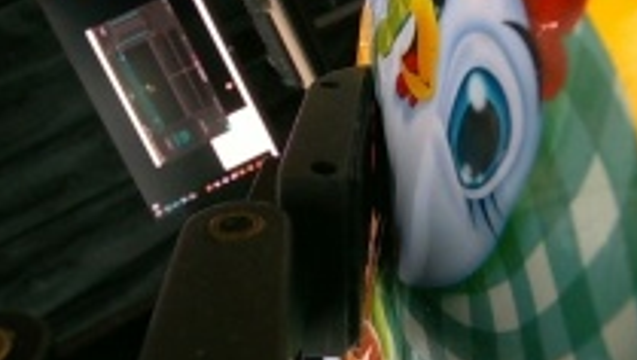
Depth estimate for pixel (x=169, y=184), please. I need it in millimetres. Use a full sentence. Pixel (x=169, y=184) has a depth from the camera of 1777 millimetres.
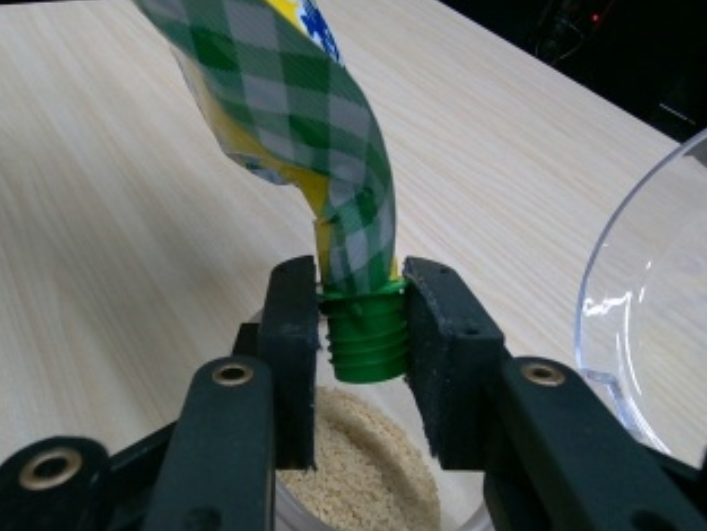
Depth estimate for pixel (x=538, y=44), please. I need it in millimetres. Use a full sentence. Pixel (x=538, y=44) has a depth from the camera of 1707 millimetres.
